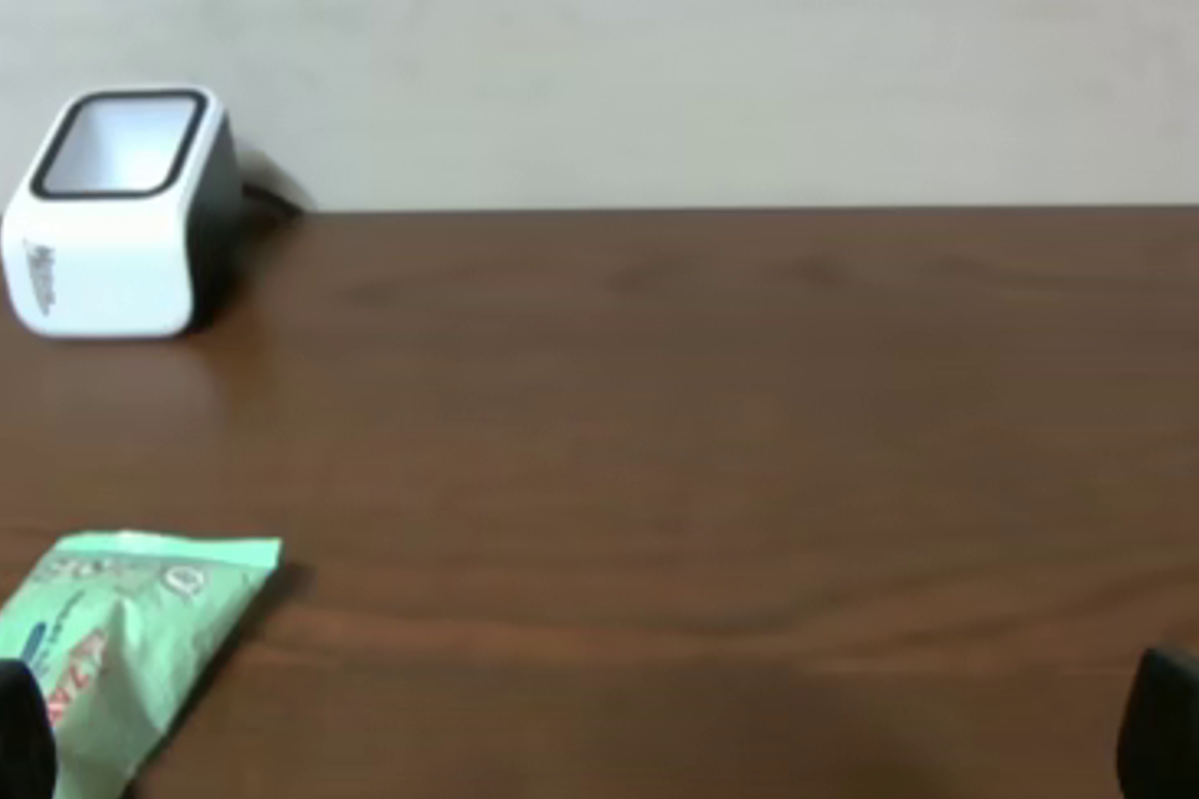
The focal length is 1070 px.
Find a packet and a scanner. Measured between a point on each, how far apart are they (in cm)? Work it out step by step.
Packet: pixel (106, 643), depth ≈ 28.6 cm
Scanner: pixel (126, 217), depth ≈ 46.2 cm
Offset across the image ≈ 15.6 cm
Depth offset = 46.2 − 28.6 = 17.6 cm
Distance = √(offset across the image² + depth offset²) = √(15.6² + 17.6²) = 23.5 cm
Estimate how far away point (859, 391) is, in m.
0.433
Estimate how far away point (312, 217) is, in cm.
60.1
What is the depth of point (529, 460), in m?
0.401
